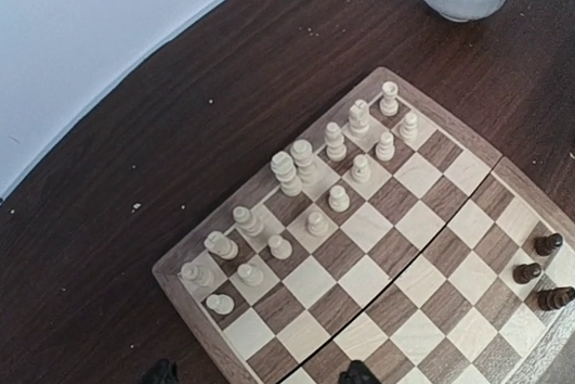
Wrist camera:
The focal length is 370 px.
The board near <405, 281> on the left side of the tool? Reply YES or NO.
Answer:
NO
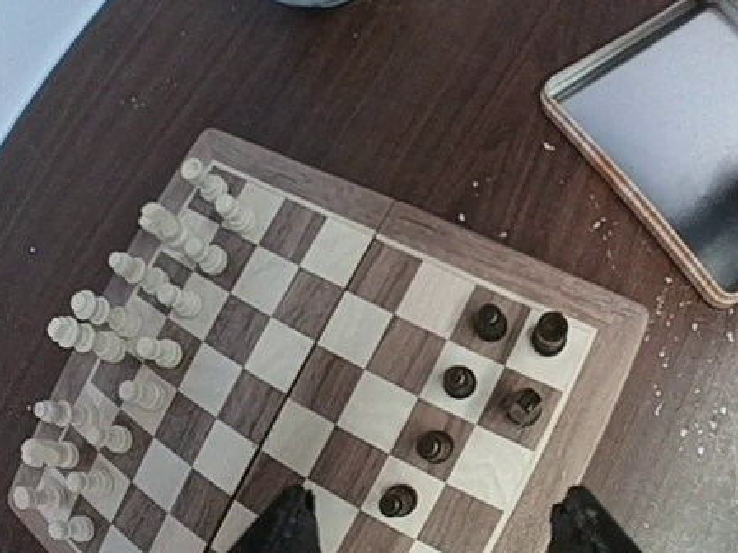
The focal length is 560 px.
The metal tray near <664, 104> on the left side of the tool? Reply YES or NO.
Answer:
NO
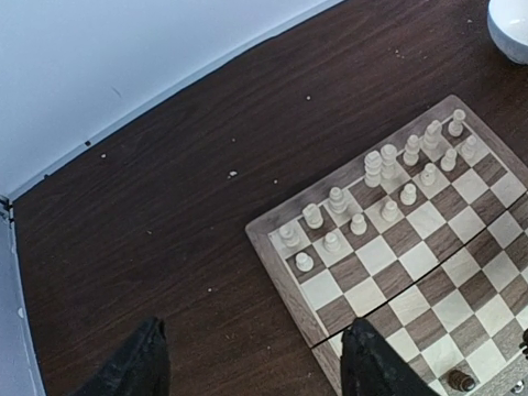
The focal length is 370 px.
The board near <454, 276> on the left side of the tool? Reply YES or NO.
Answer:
NO
